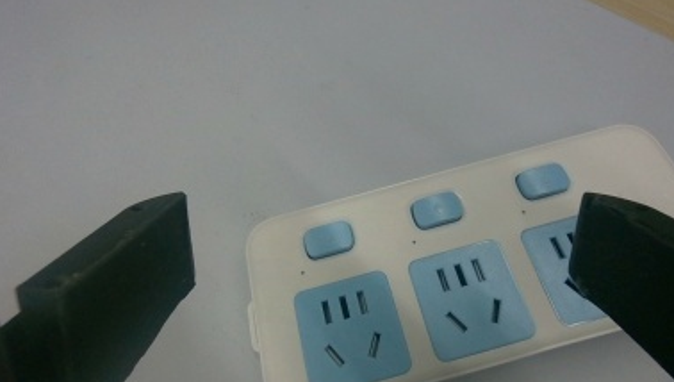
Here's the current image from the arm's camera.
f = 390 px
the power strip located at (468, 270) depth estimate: 135 millimetres.
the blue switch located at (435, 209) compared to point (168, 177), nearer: The blue switch located at (435, 209).
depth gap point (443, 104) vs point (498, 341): 74 millimetres.
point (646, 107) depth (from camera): 183 millimetres.
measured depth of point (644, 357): 142 millimetres.
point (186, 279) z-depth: 89 millimetres.
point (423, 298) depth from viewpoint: 132 millimetres.
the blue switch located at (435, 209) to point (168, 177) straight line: 137 millimetres.
